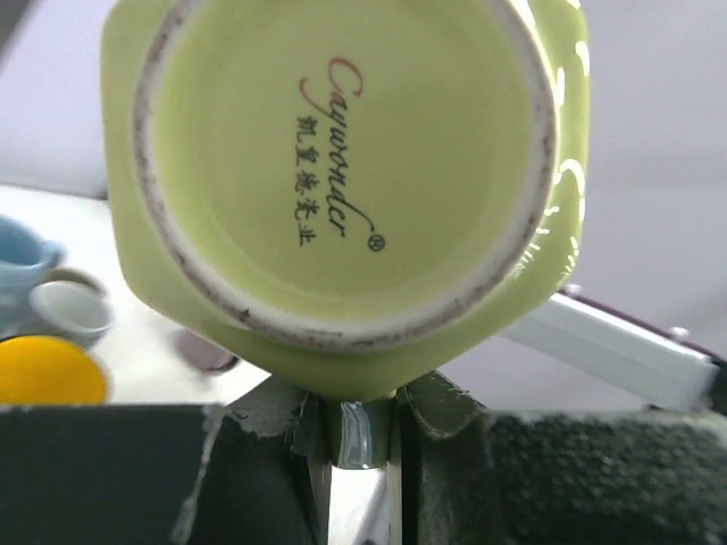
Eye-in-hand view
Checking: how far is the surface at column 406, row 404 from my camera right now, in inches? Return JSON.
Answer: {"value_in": 3.2}
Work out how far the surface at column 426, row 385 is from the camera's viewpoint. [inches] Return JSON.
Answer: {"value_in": 3.6}
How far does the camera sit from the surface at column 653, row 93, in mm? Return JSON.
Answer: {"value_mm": 623}
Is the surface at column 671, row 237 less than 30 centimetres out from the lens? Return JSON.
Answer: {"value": false}
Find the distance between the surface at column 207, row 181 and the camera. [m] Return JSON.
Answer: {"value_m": 0.073}
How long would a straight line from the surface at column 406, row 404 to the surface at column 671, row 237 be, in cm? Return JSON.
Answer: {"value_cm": 70.9}
